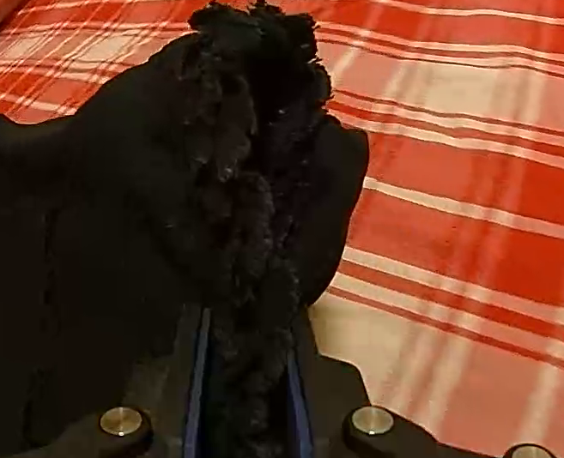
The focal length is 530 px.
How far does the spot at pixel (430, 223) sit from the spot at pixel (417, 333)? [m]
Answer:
~0.056 m
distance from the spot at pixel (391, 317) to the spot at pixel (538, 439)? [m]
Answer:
~0.081 m
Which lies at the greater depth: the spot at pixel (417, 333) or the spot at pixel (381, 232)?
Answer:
The spot at pixel (381, 232)
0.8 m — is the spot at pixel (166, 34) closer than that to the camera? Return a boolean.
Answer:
True
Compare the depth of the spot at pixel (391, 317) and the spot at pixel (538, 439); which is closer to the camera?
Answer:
The spot at pixel (538, 439)
